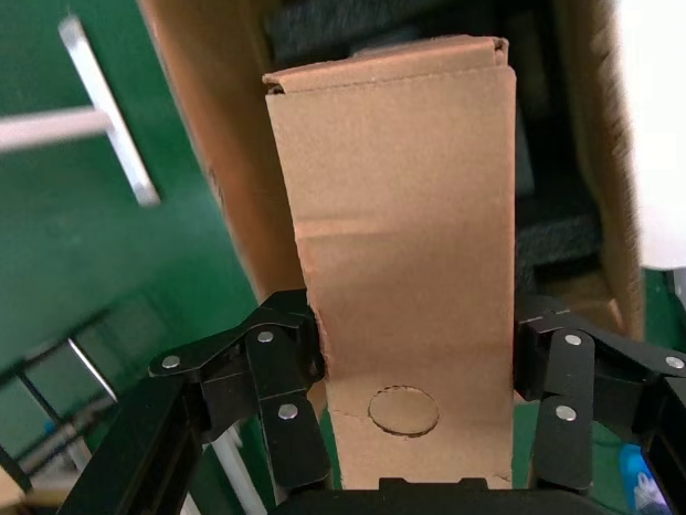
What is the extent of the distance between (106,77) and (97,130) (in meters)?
0.13

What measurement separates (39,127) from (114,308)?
616 millimetres

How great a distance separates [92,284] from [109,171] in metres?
0.36

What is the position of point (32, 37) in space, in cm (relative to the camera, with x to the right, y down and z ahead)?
(-68.7, -48.9, 110.0)

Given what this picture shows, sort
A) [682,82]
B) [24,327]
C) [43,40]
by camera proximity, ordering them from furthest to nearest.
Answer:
[24,327] > [43,40] > [682,82]

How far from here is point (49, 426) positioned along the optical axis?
164.4 cm

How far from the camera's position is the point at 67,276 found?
54.50 inches

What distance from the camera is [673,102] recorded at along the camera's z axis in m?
0.41

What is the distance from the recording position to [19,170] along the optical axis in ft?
4.14

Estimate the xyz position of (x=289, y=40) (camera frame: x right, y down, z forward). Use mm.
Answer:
(-48, -198, 441)

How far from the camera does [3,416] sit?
1.70 meters

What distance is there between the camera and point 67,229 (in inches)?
51.31

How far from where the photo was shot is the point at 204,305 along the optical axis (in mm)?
1299

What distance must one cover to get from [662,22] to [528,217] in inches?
7.68

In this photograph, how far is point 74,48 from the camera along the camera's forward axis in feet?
3.58

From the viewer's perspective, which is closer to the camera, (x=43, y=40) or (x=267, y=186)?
(x=267, y=186)

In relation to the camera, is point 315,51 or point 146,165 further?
point 146,165

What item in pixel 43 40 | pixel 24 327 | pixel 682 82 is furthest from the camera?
pixel 24 327

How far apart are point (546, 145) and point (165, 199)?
911 mm

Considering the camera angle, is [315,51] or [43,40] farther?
[43,40]

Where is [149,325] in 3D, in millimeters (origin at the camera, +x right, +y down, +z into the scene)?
(-545, 193, 1384)

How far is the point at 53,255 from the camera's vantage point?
4.463 feet

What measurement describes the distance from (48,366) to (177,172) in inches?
34.81
